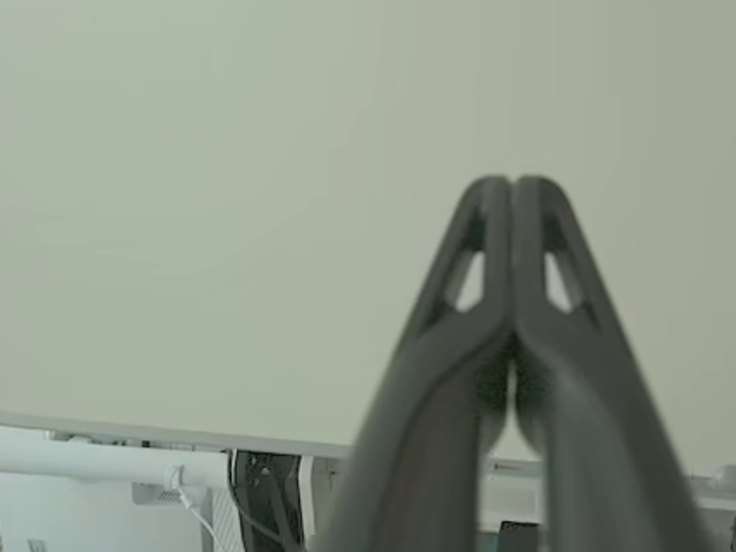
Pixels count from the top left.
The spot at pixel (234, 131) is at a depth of 82.4 centimetres.
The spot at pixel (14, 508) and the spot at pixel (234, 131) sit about 80.2 centimetres from each other.
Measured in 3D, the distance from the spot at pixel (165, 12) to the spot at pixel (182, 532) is 84.3 centimetres.
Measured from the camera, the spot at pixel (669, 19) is 67.8 centimetres away.
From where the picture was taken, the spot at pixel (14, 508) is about 135.9 centimetres away.
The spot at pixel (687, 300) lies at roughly 86.2 centimetres from the camera.
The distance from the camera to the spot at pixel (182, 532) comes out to 134.5 centimetres.
